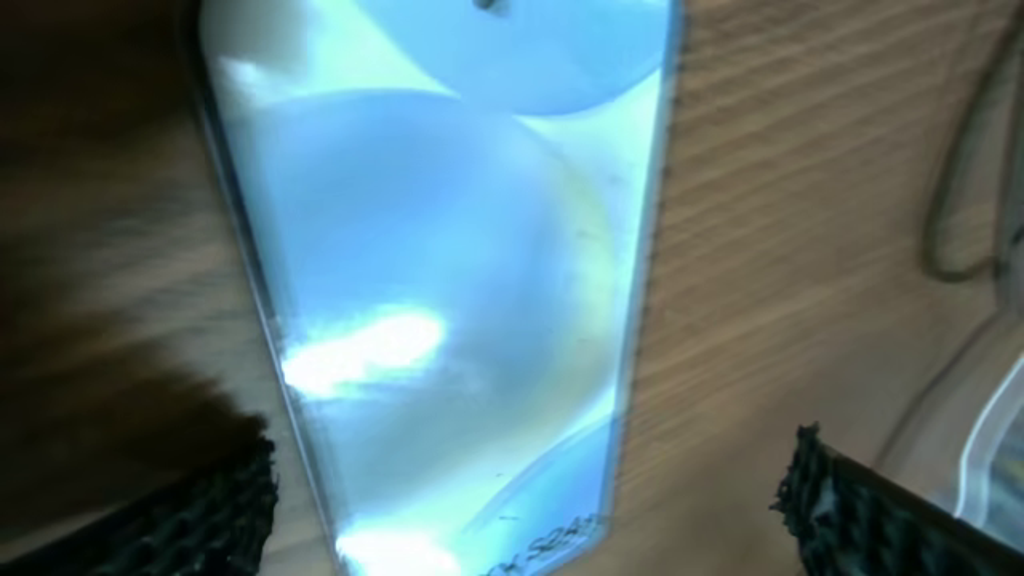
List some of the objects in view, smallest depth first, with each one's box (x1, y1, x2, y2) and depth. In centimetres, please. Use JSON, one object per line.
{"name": "black cable", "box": [920, 2, 1024, 283], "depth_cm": 18.9}
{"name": "black cable", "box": [872, 312, 1000, 470], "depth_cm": 32.4}

